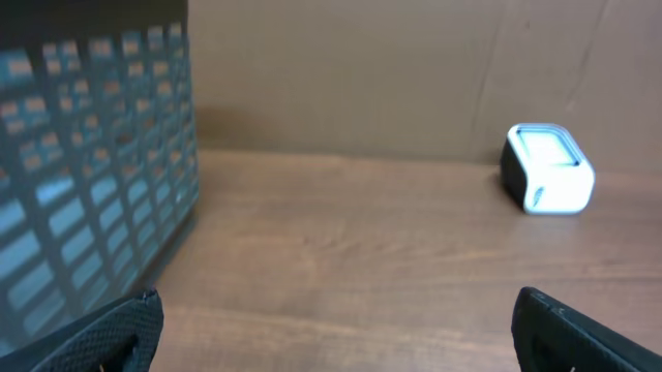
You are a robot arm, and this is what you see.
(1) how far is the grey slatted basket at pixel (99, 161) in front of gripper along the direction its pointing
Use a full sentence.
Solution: Only counting the approach direction, the grey slatted basket at pixel (99, 161) is forward of the fingertip plane by 151 mm.
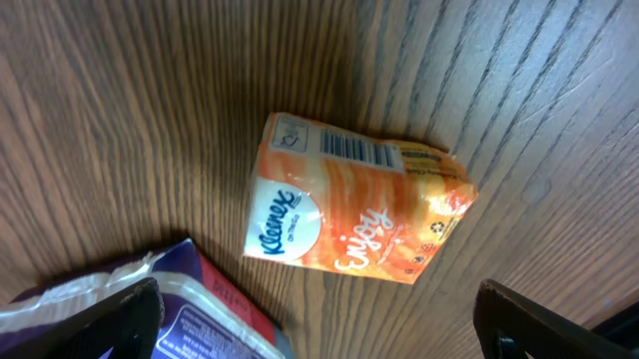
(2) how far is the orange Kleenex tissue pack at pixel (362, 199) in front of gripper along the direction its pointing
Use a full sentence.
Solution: Only counting the approach direction, the orange Kleenex tissue pack at pixel (362, 199) is forward of the fingertip plane by 21 mm.
